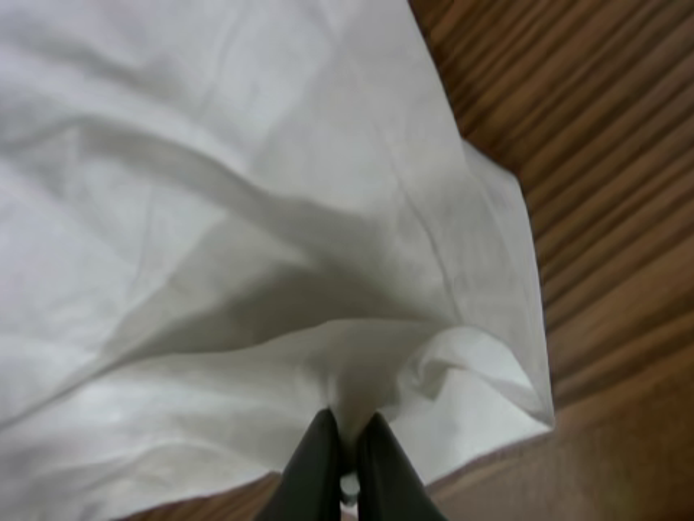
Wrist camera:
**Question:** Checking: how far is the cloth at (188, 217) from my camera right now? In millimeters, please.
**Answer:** The depth is 198 millimetres.

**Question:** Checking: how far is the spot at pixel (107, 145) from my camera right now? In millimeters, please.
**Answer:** The depth is 194 millimetres.

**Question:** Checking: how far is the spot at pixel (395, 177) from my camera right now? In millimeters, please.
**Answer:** The depth is 167 millimetres.

